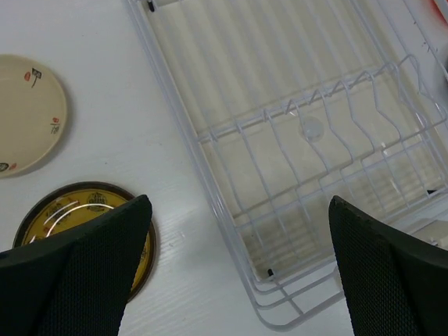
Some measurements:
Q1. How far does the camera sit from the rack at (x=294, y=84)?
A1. Approx. 40.9 cm

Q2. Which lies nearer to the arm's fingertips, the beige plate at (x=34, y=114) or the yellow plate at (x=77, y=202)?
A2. The yellow plate

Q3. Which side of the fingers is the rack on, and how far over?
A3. 6.3 cm right

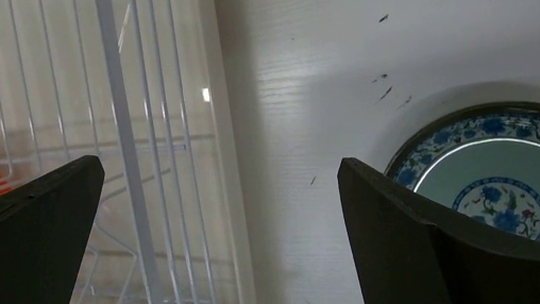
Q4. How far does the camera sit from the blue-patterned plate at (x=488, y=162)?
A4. Approx. 25.7 cm

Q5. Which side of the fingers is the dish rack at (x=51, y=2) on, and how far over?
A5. 14.4 cm left

